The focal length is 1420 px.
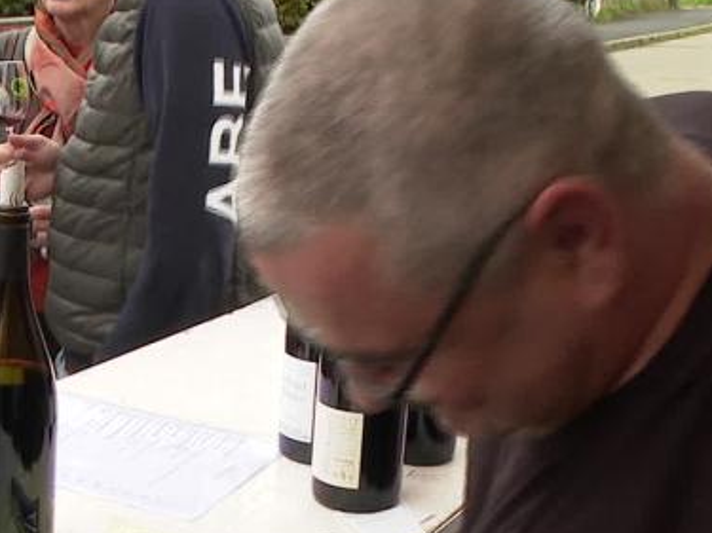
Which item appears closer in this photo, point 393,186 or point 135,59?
point 393,186

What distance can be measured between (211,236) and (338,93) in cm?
195

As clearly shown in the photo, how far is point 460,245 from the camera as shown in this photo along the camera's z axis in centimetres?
123

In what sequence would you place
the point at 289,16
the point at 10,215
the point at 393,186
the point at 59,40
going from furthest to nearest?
1. the point at 289,16
2. the point at 59,40
3. the point at 10,215
4. the point at 393,186

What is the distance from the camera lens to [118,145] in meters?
3.22

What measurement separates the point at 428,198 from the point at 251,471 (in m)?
1.26

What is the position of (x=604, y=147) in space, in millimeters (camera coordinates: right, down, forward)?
(211, -104, 1271)

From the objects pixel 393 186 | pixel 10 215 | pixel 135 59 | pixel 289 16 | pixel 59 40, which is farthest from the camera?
pixel 289 16

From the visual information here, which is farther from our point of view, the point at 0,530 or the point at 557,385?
the point at 0,530

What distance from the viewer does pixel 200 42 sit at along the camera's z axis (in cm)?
304

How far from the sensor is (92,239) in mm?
3305

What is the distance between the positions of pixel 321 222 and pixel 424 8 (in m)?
0.20

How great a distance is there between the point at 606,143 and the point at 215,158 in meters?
1.86

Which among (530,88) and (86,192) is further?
(86,192)

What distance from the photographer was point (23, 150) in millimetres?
3474

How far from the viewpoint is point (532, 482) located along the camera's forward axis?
1323 millimetres

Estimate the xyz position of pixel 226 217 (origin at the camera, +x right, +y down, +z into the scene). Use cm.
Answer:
(-28, -11, 314)

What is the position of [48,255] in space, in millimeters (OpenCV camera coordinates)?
(-762, -25, 3488)

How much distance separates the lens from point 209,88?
3050 millimetres

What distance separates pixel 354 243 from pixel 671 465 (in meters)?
0.32

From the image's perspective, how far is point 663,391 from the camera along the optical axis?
1293 millimetres

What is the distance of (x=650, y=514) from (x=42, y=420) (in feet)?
2.99

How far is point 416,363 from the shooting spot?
4.31 feet
